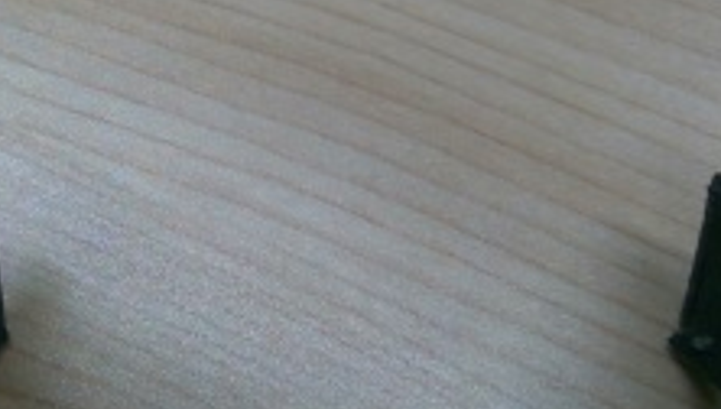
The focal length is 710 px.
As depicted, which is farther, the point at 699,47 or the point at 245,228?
the point at 699,47

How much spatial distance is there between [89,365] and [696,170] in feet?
0.314

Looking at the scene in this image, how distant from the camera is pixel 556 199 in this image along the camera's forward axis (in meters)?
0.112

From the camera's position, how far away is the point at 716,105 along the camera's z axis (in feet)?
0.399

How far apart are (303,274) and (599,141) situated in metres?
0.052

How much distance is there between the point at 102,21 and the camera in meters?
0.115

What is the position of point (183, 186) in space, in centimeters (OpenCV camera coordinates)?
(-2.7, -0.3, 10.5)

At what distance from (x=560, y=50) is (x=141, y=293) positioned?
79mm

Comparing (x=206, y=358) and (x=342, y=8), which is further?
(x=342, y=8)

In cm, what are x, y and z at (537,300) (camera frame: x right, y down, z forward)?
(2.5, 1.3, 10.5)

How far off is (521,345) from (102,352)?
0.058m

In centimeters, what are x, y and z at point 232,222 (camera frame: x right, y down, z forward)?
(-1.9, 0.3, 10.4)

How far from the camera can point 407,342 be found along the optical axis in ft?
0.330

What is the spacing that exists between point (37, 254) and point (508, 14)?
0.087 m

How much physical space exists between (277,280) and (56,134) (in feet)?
0.138

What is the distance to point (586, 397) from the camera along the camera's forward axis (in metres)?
0.101

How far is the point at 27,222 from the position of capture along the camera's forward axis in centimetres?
10.1

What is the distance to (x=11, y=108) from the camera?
107 millimetres

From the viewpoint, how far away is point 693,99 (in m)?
0.122

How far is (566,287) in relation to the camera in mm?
106
